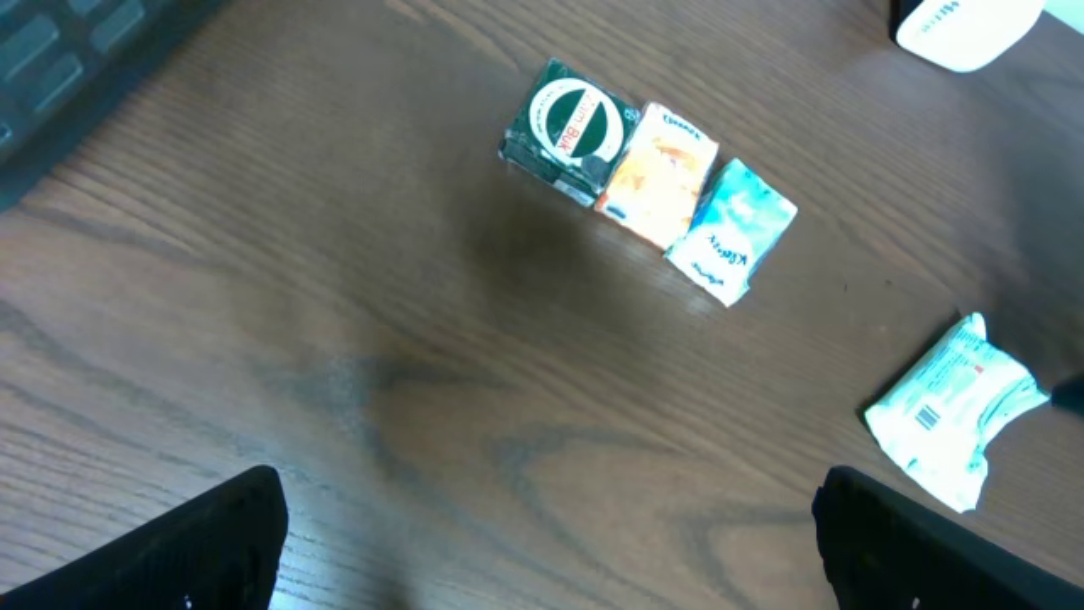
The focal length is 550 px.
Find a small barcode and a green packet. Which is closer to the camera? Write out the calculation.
Small barcode: at (927, 415), depth ≈ 34.8 cm
Green packet: at (569, 129), depth ≈ 30.6 cm
Comparison: 30.6 < 34.8
Closer to the camera: green packet
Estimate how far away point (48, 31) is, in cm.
20.1
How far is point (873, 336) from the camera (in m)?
0.368
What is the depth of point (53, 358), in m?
0.232
